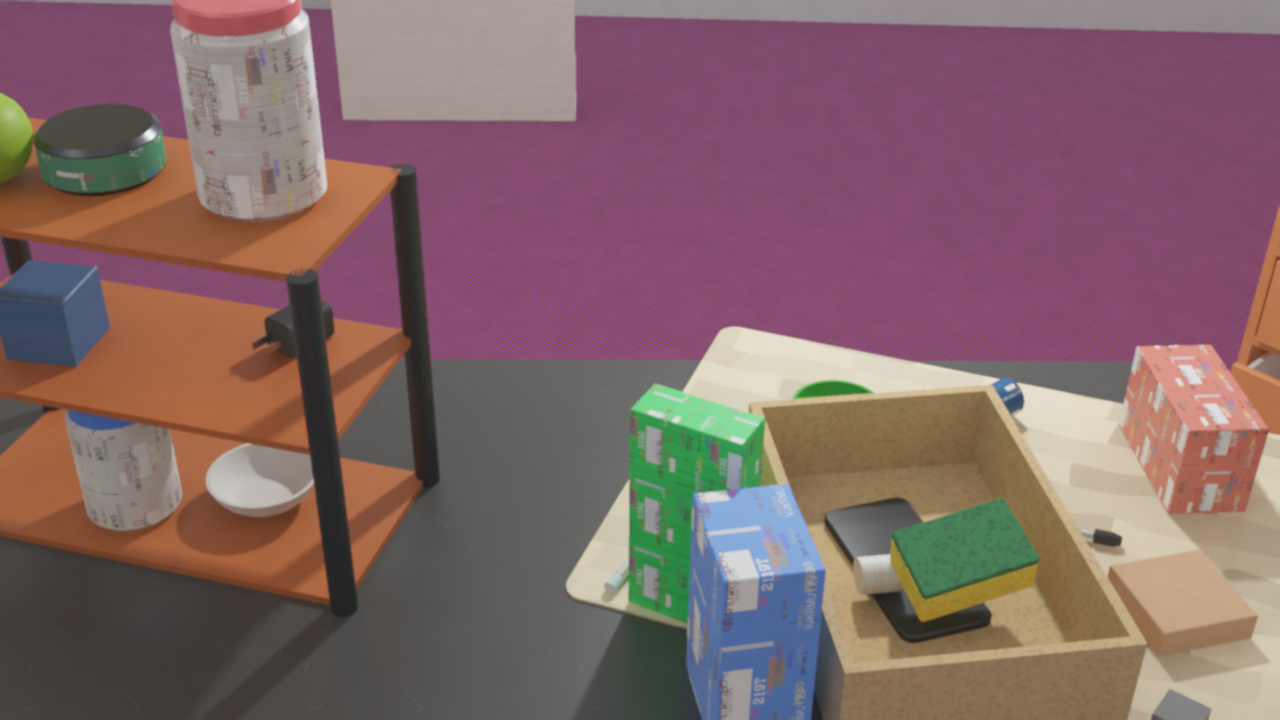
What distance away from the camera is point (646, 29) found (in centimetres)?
436.1

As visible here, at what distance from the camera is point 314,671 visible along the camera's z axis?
1051 mm

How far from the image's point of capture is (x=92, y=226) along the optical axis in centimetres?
100.4

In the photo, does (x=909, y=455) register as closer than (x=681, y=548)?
No

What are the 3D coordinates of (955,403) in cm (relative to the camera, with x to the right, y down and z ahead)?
(25.4, 3.5, 121.7)

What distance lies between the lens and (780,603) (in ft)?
3.026

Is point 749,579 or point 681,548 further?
point 681,548

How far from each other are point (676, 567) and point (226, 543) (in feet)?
1.156

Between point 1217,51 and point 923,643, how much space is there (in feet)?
12.005

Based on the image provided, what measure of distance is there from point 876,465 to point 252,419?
0.501m

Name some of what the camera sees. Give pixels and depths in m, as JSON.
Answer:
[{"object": "box", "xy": [1192, 429], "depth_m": 1.161}, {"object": "jar", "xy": [124, 470], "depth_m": 1.129}]

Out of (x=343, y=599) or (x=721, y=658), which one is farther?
(x=343, y=599)

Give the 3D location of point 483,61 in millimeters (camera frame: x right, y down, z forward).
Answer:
(-385, -735, 3726)

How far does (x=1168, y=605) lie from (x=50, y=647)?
79.4 centimetres

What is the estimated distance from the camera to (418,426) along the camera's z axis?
1193mm

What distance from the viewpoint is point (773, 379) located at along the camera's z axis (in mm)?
1359

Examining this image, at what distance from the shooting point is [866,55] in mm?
4214

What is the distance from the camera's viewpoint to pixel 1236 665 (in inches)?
41.86
